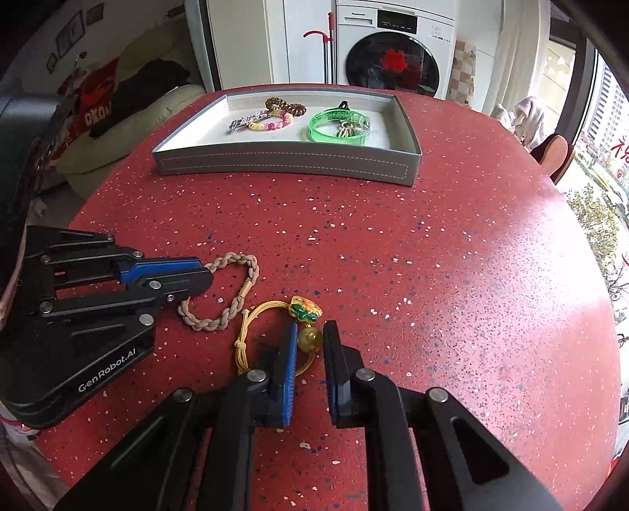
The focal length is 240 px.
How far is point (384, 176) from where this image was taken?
0.668 ft

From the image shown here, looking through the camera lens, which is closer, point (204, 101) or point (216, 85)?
point (204, 101)

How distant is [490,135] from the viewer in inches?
12.13

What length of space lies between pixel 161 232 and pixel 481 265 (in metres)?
0.275

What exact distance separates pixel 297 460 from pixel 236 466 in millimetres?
81

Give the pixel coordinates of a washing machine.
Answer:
(396, 51)

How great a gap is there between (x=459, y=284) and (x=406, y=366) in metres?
0.074

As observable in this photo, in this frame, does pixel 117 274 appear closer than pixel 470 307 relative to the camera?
Yes

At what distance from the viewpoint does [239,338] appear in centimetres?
13.3

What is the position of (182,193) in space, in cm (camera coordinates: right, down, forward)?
(-13.2, -7.9, 22.1)

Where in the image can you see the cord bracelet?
(252, 334)

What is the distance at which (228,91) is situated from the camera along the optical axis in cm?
45.8

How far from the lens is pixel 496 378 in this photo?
0.357 ft

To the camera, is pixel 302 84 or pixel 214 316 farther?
pixel 302 84

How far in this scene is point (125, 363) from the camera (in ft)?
0.243

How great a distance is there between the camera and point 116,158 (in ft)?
2.641

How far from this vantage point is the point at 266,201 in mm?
202

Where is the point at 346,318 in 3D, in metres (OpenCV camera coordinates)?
(0.023, 0.030, 0.141)

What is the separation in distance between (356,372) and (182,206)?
0.215 meters
